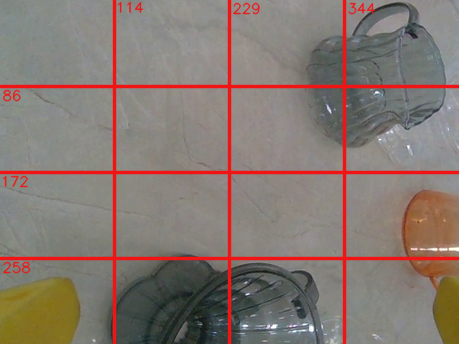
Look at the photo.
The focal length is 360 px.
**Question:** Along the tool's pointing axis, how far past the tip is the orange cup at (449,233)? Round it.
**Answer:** 24 cm

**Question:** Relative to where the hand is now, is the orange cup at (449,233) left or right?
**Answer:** right

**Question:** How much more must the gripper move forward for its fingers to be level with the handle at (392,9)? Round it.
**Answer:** 30 cm

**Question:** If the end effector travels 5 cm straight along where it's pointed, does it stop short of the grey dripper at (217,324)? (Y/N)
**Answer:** Y

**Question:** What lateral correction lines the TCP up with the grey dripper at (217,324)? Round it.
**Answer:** 2 cm to the left

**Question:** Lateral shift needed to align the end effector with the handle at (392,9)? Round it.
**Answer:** 13 cm to the right

